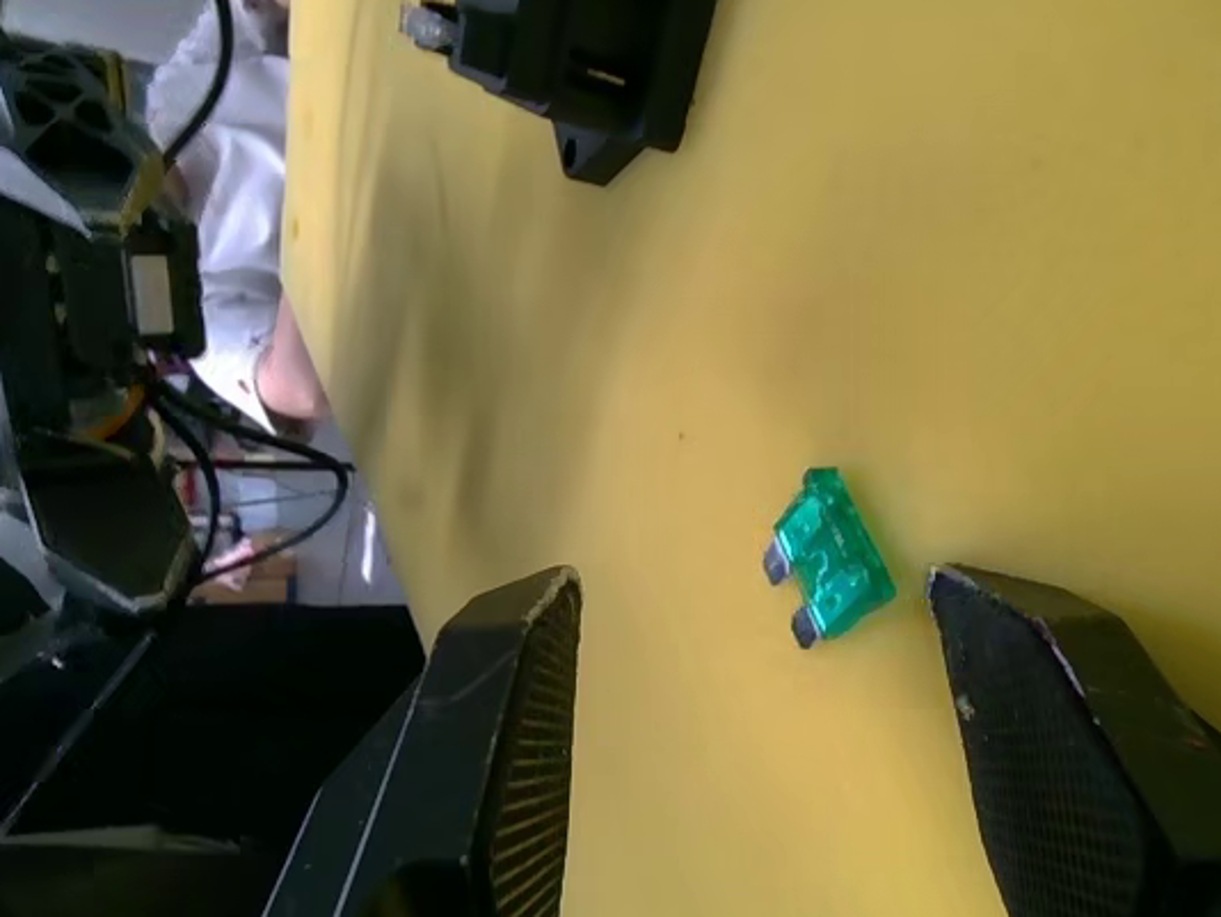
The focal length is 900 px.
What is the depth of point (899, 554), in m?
0.106
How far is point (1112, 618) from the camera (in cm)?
7.7
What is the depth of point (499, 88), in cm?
13.4
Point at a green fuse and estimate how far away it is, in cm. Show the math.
Position in the image: (833, 559)
Opposite edges: (793, 502), (854, 628)
Apparent size = sqrt((854 - 793)**2 + (628 - 502)**2) = 140 px
True size ~ 1.8 cm
Depth = focal length * true size / apparent size = 900 * 1.8 / 140 = 11.6 cm
